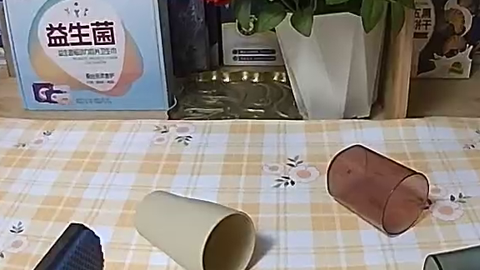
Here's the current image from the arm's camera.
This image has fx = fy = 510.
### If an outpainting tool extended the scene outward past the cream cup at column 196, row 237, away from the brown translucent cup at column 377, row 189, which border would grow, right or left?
left

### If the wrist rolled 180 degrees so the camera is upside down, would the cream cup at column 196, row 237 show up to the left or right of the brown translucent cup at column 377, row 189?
right

